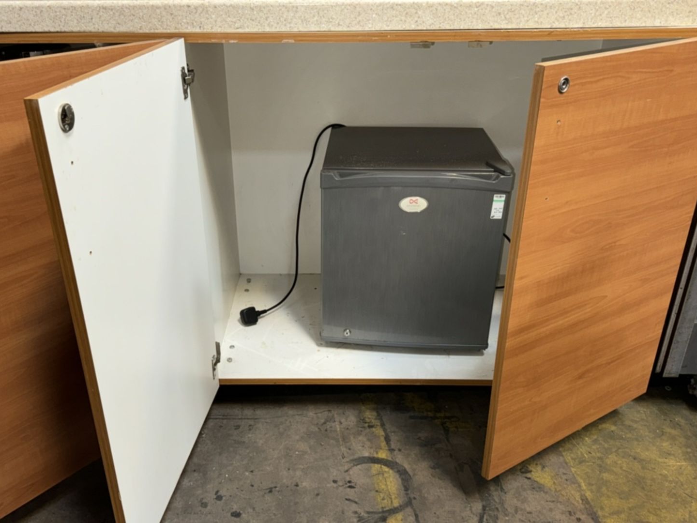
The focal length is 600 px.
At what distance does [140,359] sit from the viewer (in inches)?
32.7

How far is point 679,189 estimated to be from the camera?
3.47ft

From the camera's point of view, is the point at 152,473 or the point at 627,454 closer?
the point at 152,473

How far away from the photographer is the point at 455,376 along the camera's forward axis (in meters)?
1.31

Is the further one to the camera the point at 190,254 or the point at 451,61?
the point at 451,61

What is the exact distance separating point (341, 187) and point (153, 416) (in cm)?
56

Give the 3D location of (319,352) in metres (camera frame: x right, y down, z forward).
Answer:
(-0.07, 0.21, 1.37)

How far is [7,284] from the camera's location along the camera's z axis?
87 cm

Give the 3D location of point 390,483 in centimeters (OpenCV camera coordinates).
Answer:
(8, 42, 115)

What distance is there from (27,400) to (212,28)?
681mm

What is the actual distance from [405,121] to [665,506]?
1.00 meters

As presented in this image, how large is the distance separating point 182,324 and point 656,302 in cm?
88

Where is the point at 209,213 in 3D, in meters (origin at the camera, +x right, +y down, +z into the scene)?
(-0.29, -0.10, 1.25)

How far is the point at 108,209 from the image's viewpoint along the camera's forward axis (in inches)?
27.7

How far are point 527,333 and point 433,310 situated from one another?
0.38m

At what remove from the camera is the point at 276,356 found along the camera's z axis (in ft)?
4.39

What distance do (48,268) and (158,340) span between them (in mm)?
216

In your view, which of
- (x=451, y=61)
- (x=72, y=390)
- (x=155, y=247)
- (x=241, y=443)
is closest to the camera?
(x=155, y=247)

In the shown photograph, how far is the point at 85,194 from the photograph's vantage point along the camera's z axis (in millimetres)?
645

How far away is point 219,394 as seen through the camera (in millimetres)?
1361

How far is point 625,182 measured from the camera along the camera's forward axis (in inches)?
37.8

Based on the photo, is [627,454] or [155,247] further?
[627,454]

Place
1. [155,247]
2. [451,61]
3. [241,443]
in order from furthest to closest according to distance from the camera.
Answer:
[451,61], [241,443], [155,247]
